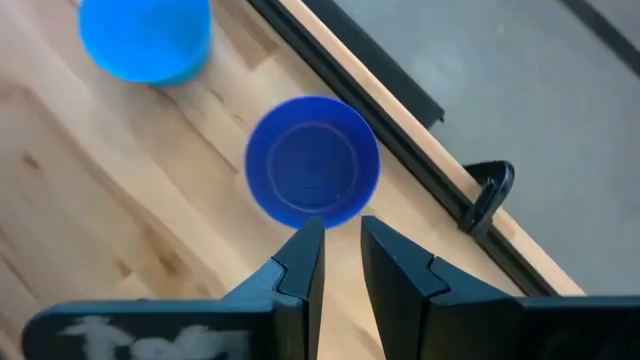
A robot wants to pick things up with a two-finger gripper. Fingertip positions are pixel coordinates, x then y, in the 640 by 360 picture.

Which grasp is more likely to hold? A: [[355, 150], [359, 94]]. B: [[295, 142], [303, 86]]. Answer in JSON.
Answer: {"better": "B", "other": "slips"}

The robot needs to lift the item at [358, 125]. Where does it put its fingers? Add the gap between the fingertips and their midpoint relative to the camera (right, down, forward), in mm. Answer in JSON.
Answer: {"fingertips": [[350, 159], [384, 154]], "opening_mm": 33, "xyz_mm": [47, -22, 317]}

